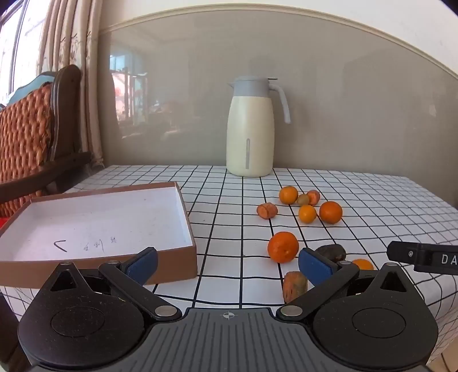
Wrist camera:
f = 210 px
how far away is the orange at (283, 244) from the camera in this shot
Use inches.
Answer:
9.5 inches from the camera.
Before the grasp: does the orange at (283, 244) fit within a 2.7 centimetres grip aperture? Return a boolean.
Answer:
False
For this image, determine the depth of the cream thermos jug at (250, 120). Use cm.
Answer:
I'd say 50.9 centimetres.
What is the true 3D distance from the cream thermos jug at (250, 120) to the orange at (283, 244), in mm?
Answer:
Roughly 365 millimetres.
